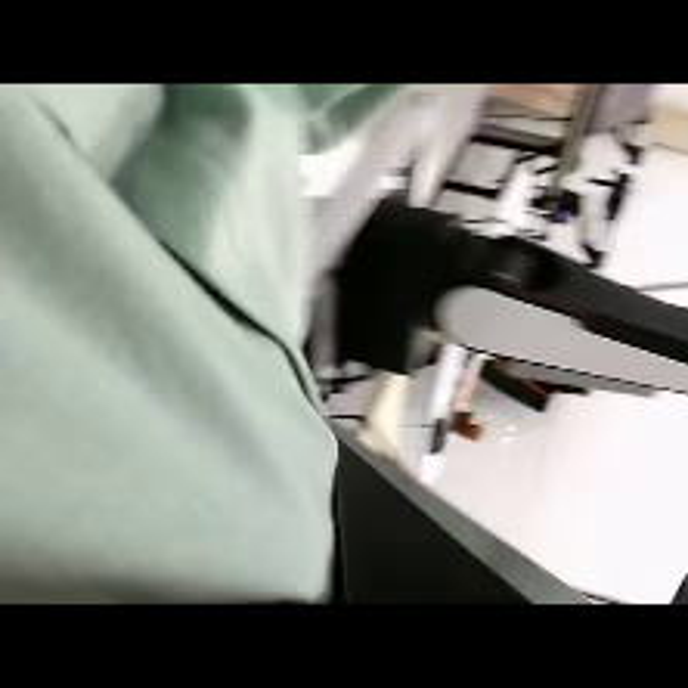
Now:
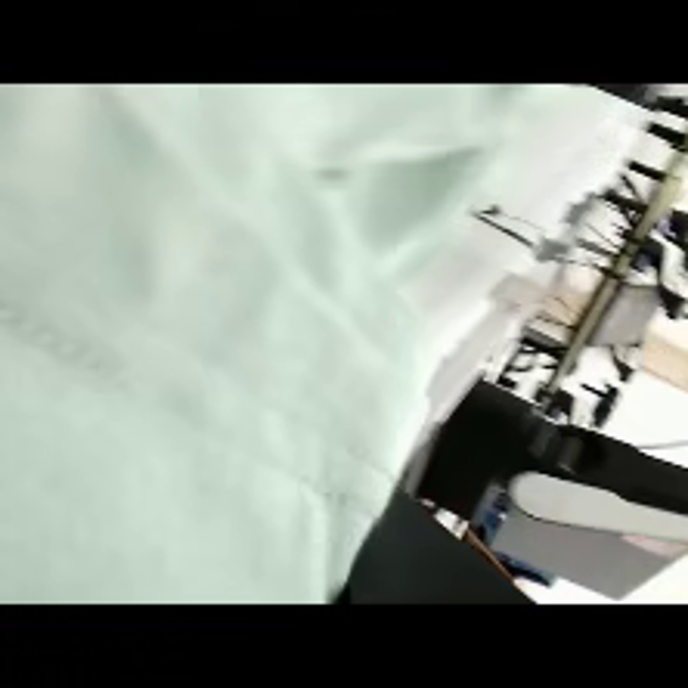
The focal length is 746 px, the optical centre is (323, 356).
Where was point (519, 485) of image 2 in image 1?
[445, 313]
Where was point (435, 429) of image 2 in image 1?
[328, 271]
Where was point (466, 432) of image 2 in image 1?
[366, 265]
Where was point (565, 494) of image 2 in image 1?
[504, 310]
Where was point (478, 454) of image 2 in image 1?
[388, 288]
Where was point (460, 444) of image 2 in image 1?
[363, 282]
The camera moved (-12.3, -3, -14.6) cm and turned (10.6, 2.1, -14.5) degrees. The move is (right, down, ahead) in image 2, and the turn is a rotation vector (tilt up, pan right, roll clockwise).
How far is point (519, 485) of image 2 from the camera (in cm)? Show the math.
Match in image 1: (445, 313)
Lens distortion: small
With the camera's turn undone = (445, 313) rotated by (-10.6, -2.1, 14.5) degrees = (408, 479)
Shift in x = 408 - 519 = -111 px
Pixels from centre = 408 - 323 = 85 px
Depth = (focal length · move right - pixels from centre · move ahead) / shift = (746 · (-12.3) - 85 · (-14.6)) / (-111) = (-9175.8 - (-1241)) / (-111) = -7934.8 / (-111) = 71.5 cm
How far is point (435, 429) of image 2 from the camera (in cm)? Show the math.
Match in image 1: (328, 271)
Lens distortion: small
With the camera's turn undone = (328, 271) rotated by (-10.6, -2.1, 14.5) degrees = (305, 409)
Shift in x = 305 - 435 = -130 px
Pixels from centre = 305 - 323 = -18 px
Depth = (focal length · move right - pixels from centre · move ahead) / shift = (746 · (-12.3) - (-18) · (-14.6)) / (-130) = (-9175.8 - 262.8) / (-130) = -9438.6 / (-130) = 72.6 cm
